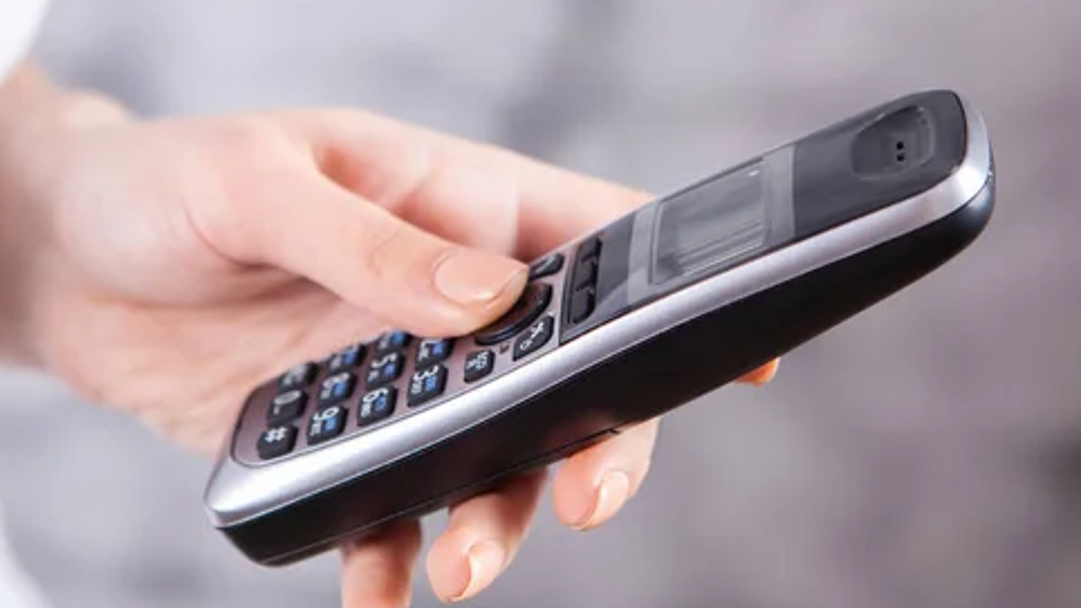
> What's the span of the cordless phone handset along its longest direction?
Estimated 146 mm.
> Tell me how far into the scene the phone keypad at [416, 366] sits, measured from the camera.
389 mm from the camera.
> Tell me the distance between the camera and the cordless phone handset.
I'd estimate 356 mm.
